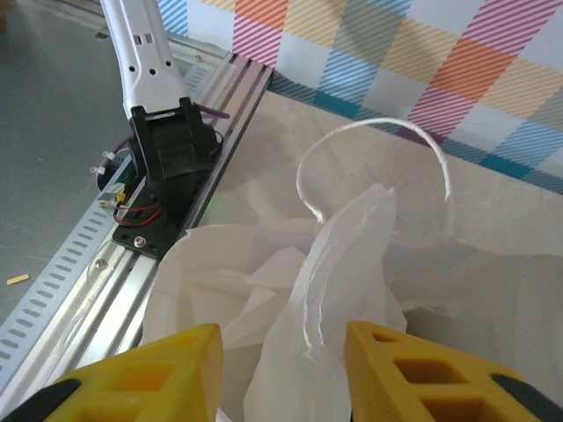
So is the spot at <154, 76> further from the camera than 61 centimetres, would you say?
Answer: no
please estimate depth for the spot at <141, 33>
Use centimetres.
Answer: 32.4
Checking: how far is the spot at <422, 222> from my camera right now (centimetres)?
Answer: 52.1
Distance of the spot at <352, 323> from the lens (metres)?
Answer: 0.088
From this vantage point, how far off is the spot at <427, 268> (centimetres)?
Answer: 20.9
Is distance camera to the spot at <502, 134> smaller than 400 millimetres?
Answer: no
